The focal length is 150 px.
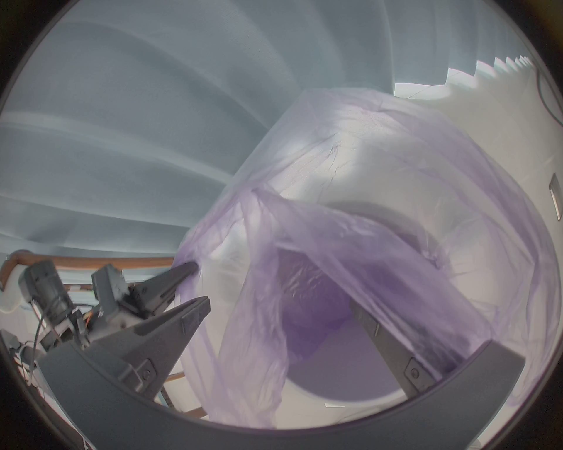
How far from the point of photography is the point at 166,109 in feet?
0.524

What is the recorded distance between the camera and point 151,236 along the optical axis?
0.309m
